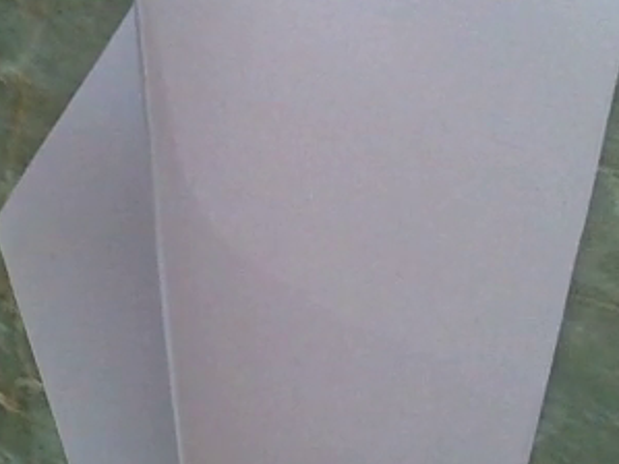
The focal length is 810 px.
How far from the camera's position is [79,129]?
0.15 meters

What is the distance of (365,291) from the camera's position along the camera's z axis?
135 millimetres

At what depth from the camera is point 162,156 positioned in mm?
151

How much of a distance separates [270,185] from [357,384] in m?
0.04

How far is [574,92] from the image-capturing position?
0.15 m

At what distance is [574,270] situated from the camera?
0.14 metres

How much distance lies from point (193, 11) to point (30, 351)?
3.13 inches

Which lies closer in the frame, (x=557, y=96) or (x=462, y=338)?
(x=462, y=338)

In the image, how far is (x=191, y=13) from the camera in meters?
0.17

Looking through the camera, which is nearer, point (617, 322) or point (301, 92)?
point (617, 322)

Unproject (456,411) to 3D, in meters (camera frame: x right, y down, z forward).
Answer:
(0.022, 0.027, 0.125)

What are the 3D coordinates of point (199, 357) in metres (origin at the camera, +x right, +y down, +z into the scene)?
(-0.018, 0.020, 0.130)

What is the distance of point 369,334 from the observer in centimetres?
13.1

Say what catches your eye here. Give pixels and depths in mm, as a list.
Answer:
- paper (375,150): 148 mm

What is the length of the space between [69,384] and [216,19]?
0.08 meters

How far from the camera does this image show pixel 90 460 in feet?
0.40

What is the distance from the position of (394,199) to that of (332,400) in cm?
3.7
